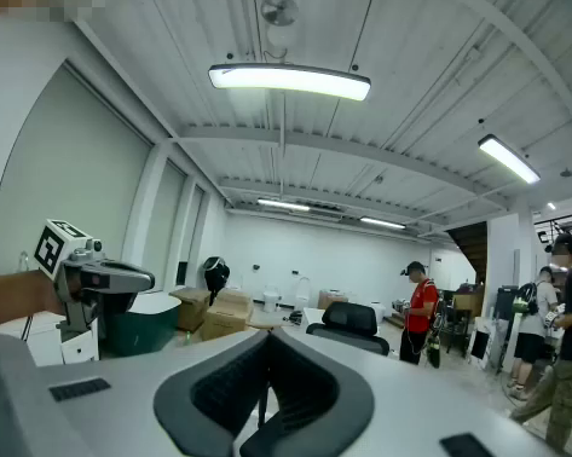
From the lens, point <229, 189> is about 4.01 metres away.
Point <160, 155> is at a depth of 2.16 metres.
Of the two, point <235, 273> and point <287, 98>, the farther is point <235, 273>.
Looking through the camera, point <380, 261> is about 5.19 metres away.
